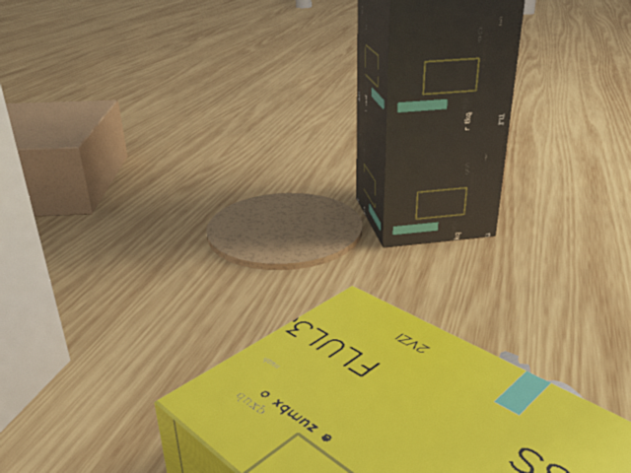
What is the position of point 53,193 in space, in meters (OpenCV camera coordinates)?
(-0.163, -0.027, 0.401)

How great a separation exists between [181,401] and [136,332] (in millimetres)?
106

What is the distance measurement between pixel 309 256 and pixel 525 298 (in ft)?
0.37

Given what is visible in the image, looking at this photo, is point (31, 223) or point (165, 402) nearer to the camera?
point (165, 402)

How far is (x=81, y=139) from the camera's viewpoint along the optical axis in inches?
15.72

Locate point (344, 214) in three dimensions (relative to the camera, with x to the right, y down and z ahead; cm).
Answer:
(1.8, -1.4, 39.2)

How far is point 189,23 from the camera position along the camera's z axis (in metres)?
1.03

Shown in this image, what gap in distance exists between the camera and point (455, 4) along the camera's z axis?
0.30 metres

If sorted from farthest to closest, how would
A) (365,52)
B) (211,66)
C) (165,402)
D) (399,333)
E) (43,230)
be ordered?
(211,66) → (43,230) → (365,52) → (399,333) → (165,402)

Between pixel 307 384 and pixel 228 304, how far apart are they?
0.391 feet

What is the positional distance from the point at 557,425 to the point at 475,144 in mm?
186

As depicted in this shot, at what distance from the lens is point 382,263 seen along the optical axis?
34.7 cm

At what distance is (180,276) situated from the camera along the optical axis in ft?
1.11

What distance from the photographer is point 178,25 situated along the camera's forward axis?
101.4 cm

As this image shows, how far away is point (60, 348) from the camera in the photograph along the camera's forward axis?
10.71 inches

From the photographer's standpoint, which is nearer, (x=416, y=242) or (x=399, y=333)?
(x=399, y=333)

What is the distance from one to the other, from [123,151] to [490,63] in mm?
286

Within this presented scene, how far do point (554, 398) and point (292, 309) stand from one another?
142 mm

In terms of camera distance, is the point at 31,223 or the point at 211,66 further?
the point at 211,66

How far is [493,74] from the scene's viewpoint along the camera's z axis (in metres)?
0.32

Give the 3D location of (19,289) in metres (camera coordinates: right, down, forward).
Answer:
(-0.112, 0.020, 0.244)

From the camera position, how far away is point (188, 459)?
0.643 ft

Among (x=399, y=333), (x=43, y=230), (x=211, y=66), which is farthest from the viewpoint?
(x=211, y=66)
